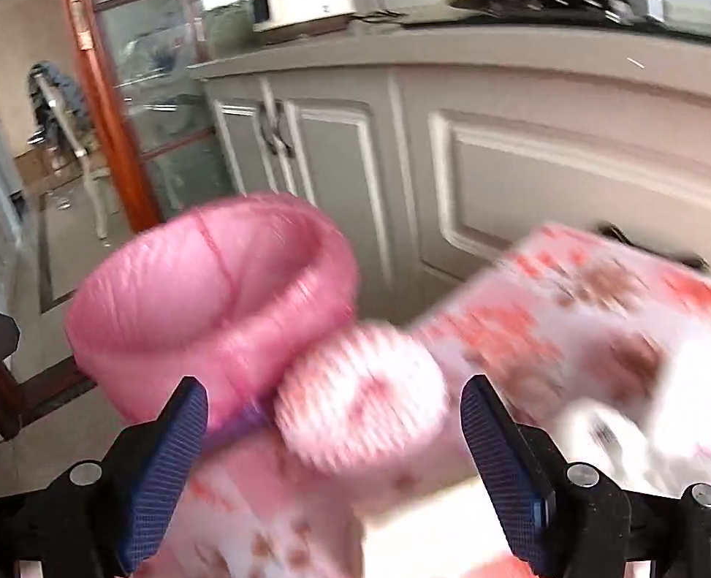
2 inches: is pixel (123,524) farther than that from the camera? Yes.
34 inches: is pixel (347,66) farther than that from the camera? No.
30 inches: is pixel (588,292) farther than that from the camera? No.
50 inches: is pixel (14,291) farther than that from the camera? Yes.
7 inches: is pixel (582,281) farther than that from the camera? Yes.
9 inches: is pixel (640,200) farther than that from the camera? Yes.
